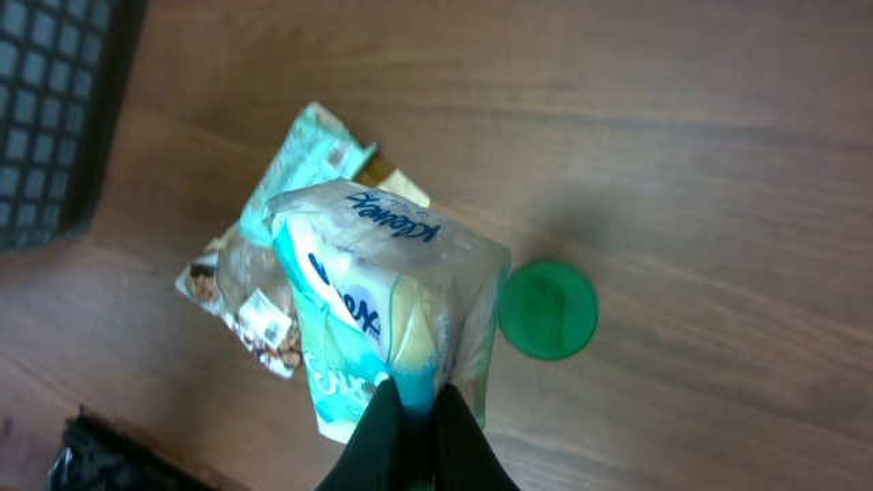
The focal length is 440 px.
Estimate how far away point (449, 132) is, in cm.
39.0
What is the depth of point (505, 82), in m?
0.375
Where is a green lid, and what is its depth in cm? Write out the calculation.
Pixel: (550, 299)
Endpoints: (548, 262), (548, 359)
Size in pixels = 359 - 262 = 97 px
True size ≈ 6.2 cm
Distance = focal length * true size / size in pixels = 440 * 6.2 / 97 = 28.1 cm
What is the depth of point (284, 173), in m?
0.389
